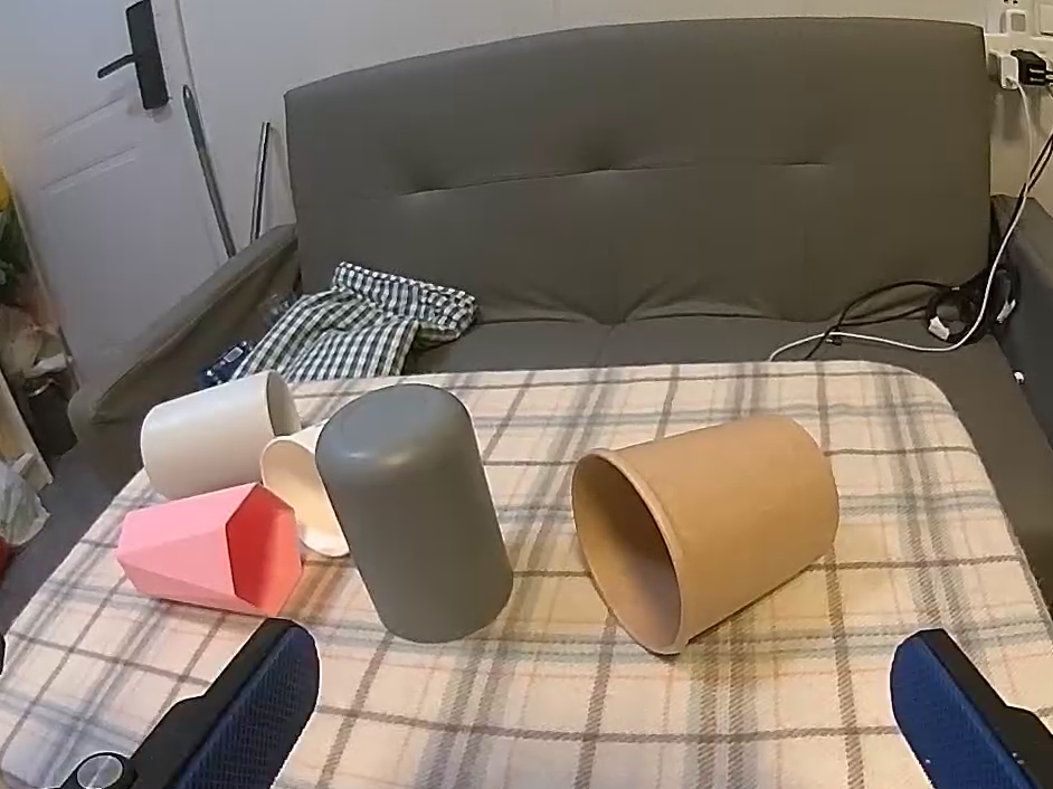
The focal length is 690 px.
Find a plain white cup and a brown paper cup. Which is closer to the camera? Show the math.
Plain white cup: at (287, 462), depth: about 33.8 cm
Brown paper cup: at (698, 523), depth: about 24.4 cm
Depths: 24.4 < 33.8
Closer to the camera: brown paper cup
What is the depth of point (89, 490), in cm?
139.9
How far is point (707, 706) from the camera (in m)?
0.26
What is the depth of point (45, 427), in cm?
153.5
